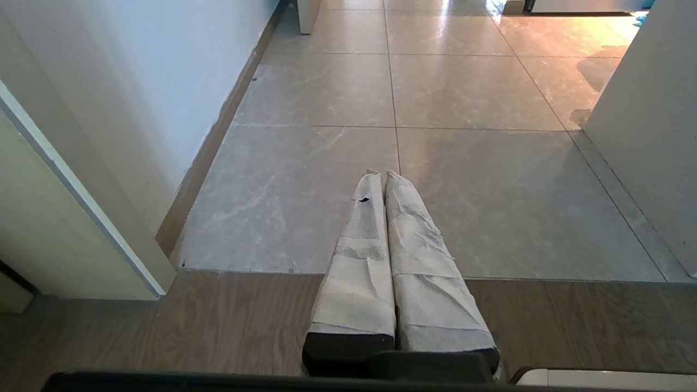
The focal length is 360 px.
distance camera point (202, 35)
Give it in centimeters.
109.9 cm
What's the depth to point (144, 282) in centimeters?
75.9 cm
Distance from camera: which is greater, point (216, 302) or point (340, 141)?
point (340, 141)
